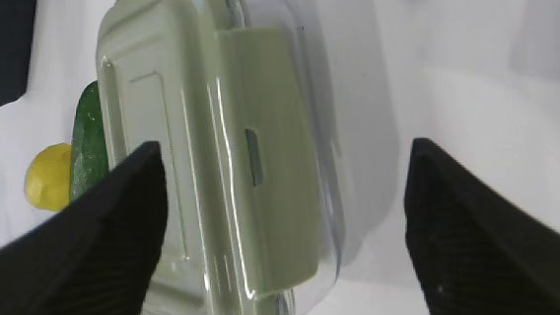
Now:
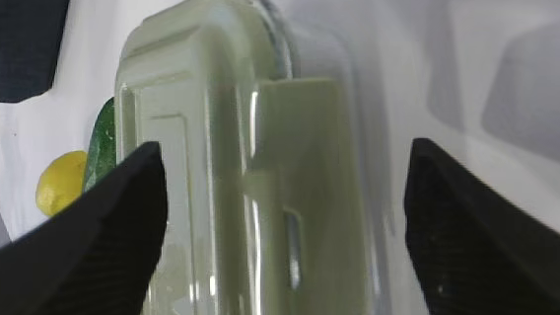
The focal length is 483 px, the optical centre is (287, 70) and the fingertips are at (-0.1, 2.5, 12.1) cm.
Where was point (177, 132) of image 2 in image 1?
[155, 88]
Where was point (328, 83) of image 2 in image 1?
[277, 30]
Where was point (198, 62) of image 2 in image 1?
[168, 25]
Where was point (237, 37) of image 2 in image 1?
[198, 0]
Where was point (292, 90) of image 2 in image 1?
[246, 36]
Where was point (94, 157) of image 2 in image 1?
[78, 138]
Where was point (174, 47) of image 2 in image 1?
[146, 16]
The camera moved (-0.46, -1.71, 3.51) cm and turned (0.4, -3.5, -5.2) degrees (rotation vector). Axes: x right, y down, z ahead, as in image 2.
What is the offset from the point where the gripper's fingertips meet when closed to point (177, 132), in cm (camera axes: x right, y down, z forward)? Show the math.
In image 1: (155, 88)
Lens distortion: small
With the camera's turn undone = (155, 88) rotated by (-0.4, 3.5, 5.2) degrees = (185, 81)
Shift in y = 81 - 132 = -51 px
Pixels from centre = 81 - 70 = 11 px
Depth = (focal length * move down - pixels from centre * move ahead) / shift = (483 * (-1.71) - 11 * 3.51) / (-51) = (-825.93 - 38.61) / (-51) = -864.54 / (-51) = 17.0 cm
Right of the camera = (x - centre x) * depth / focal length = (177 - 287) * 17.0 / 483 = -3.9 cm
Down from the camera = (y - centre y) * depth / focal length = (132 - 70) * 17.0 / 483 = 2.2 cm
From the fingertips = (right, down, depth) - fingertips = (-3.9, 2.2, 17.0) - (-0.1, 2.5, 12.1) = (-3.8, -0.3, 4.9) cm
Would closing now pinch that exact spot? no
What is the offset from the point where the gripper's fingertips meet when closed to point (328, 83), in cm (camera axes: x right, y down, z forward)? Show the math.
In image 1: (277, 30)
Lens distortion: small
With the camera's turn undone = (277, 30) rotated by (-0.4, 3.5, 5.2) degrees = (310, 34)
Shift in y = 34 - 83 = -49 px
Pixels from centre = 34 - 70 = -36 px
Depth = (focal length * move down - pixels from centre * move ahead) / shift = (483 * (-1.71) - (-36) * 3.51) / (-49) = (-825.93 - (-126.36)) / (-49) = -699.57 / (-49) = 14.3 cm
Right of the camera = (x - centre x) * depth / focal length = (328 - 287) * 14.3 / 483 = 1.2 cm
Down from the camera = (y - centre y) * depth / focal length = (83 - 70) * 14.3 / 483 = 0.4 cm
From the fingertips = (right, down, depth) - fingertips = (1.2, 0.4, 14.3) - (-0.1, 2.5, 12.1) = (1.3, -2.1, 2.2) cm
Would closing now pinch that exact spot? no
